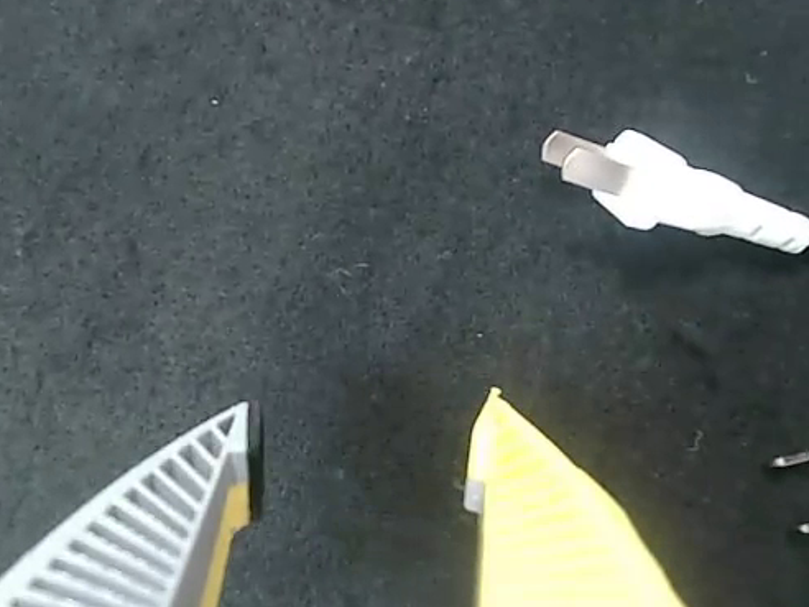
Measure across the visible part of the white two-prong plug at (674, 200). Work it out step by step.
Real size ≈ 5.2 cm
Endpoints: (548, 137), (776, 251)
Size in pixels = √((776 - 548)² + (251 - 137)²) = 255 px
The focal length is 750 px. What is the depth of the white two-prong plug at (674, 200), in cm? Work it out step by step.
Distance from the camera = focal length × real size / size in pixels = 750 × 5.2 / 255 = 15.3 cm
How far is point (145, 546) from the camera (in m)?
0.094
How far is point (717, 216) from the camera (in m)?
0.145
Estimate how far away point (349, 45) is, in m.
0.159
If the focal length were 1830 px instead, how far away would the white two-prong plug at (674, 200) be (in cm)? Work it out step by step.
Distance from the camera = focal length × real size / size in pixels = 1830 × 5.2 / 255 = 37.3 cm
